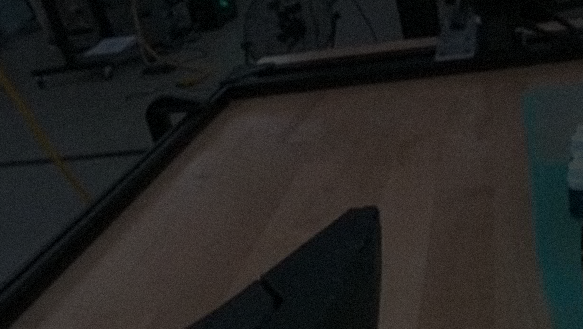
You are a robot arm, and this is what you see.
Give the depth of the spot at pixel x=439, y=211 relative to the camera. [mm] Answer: 481
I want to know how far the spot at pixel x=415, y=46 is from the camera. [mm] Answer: 837
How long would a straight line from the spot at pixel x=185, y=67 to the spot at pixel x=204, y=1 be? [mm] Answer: 1006
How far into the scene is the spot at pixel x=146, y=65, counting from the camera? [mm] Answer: 4400
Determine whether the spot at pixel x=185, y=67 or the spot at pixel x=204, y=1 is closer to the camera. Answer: spot at pixel x=185, y=67
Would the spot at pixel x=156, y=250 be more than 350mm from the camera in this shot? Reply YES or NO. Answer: YES
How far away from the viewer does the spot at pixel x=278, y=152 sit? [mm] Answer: 660
